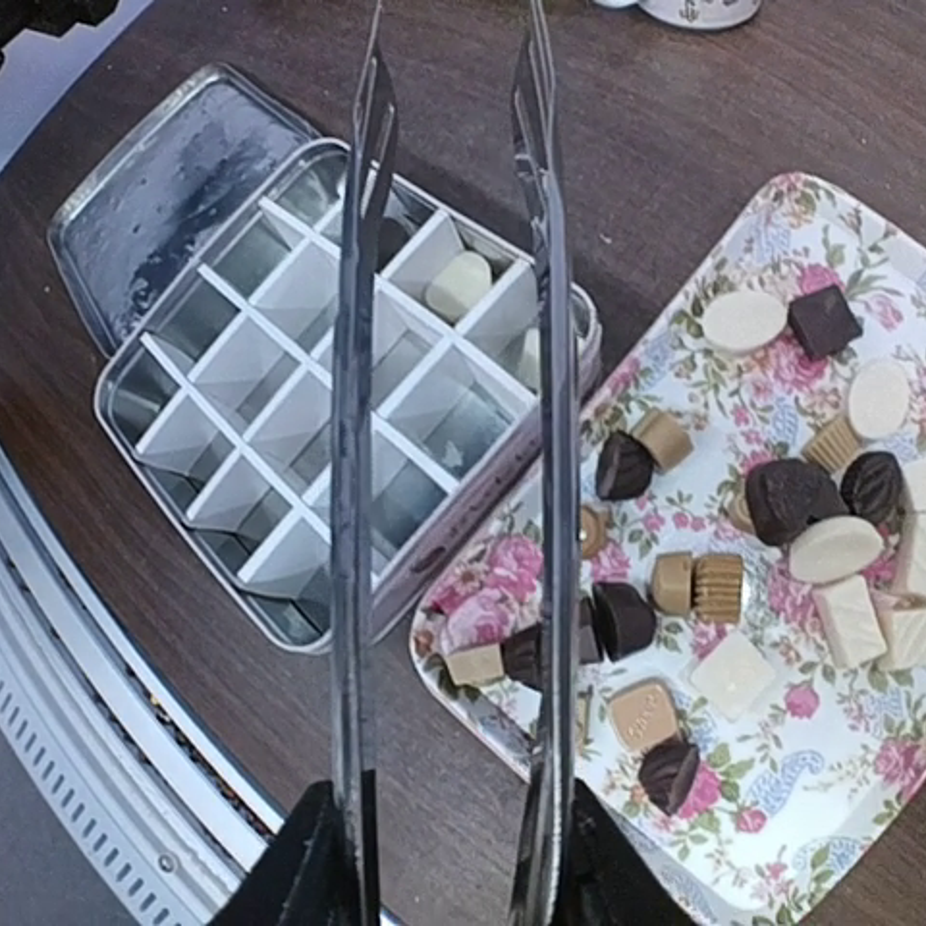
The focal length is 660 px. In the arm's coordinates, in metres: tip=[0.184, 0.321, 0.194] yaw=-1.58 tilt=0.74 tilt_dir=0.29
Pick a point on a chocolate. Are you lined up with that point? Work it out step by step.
Chocolate: at (872, 487)
Going straight down, the gripper lands at: (559, 706)
Gap right in the picture ≈ 0.136 m
Gap up in the picture ≈ 0.076 m
Picture right, in the arm's axes = (cos(yaw), sin(yaw)) = (cos(-1.58), sin(-1.58)) = (-0.009, -1.000)
Picture up, in the arm's axes = (-sin(yaw), cos(yaw)) = (1.000, -0.009)
Move = gap right × picture right + gap up × picture up = 0.136 × (-0.009, -1.000) + 0.076 × (1.000, -0.009) = (0.075, -0.137) m
Goal = tip + move = (0.184, 0.321) + (0.075, -0.137) = (0.259, 0.184) m
Length of the move = √(0.075² + (-0.137)²) = 0.156 m
Lined up (within 0.02 m)? 0.156 ≥ 0.02, so no
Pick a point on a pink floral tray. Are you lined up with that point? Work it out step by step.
Pink floral tray: at (799, 786)
Going straight down, the gripper lands at: (559, 706)
Gap right in the picture ≈ 0.101 m
Gap up in the picture ≈ -0.043 m
Picture right, in the arm's axes = (cos(yaw), sin(yaw)) = (cos(-1.58), sin(-1.58)) = (-0.009, -1.000)
Picture up, in the arm's axes = (-sin(yaw), cos(yaw)) = (1.000, -0.009)
Move = gap right × picture right + gap up × picture up = 0.101 × (-0.009, -1.000) + (-0.043) × (1.000, -0.009) = (-0.044, -0.101) m
Goal = tip + move = (0.184, 0.321) + (-0.044, -0.101) = (0.140, 0.220) m
Length of the move = √((-0.044)² + (-0.101)²) = 0.110 m
Lined up (within 0.02 m)? 0.110 ≥ 0.02, so no
